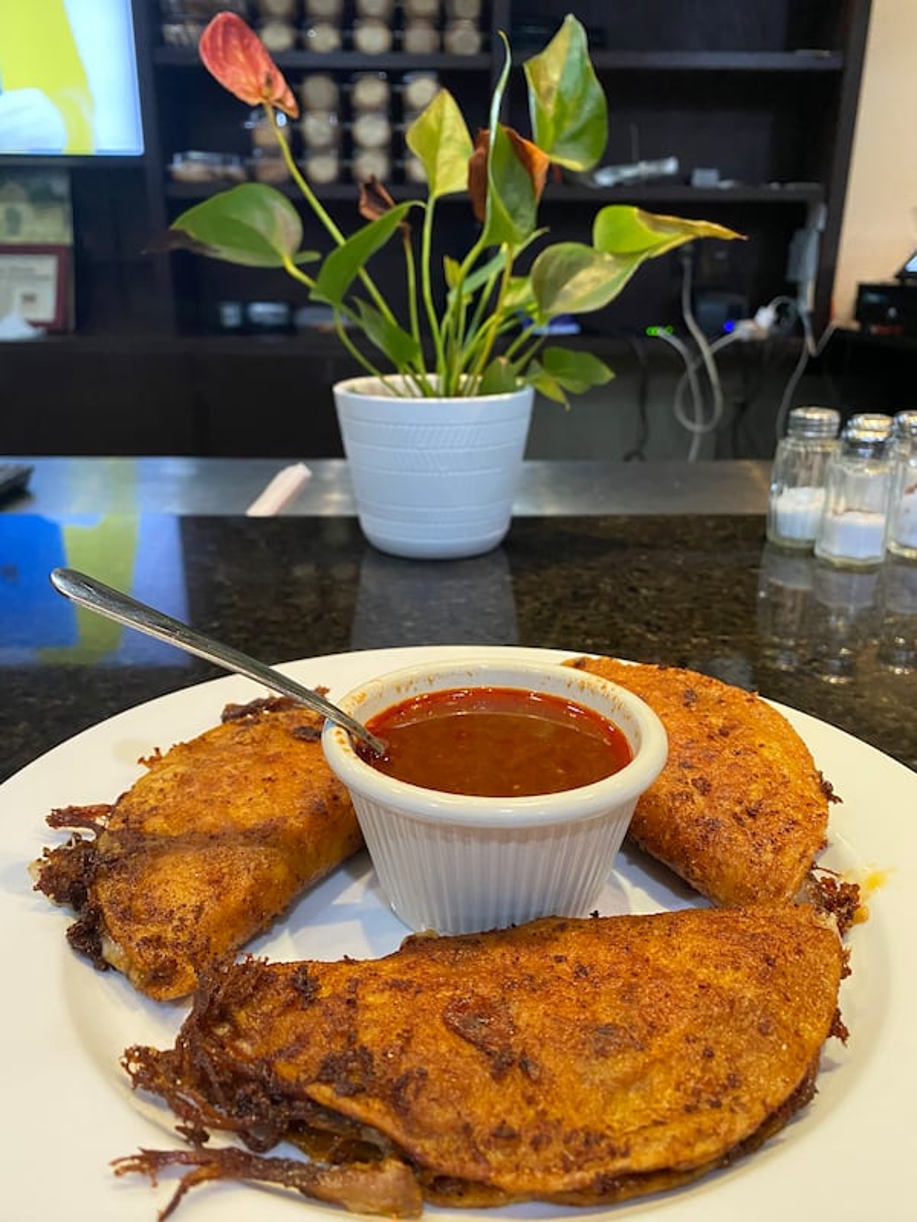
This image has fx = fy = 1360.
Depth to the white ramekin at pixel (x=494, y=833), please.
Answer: Depth: 328 millimetres.
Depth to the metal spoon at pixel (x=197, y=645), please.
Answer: Depth: 350 millimetres.
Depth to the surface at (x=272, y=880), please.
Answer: Depth: 346 millimetres.
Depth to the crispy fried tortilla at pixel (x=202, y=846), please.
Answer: Depth: 347 millimetres.
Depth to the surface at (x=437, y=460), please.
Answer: Depth: 523 millimetres.
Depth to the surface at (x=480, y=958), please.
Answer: Depth: 320 millimetres.
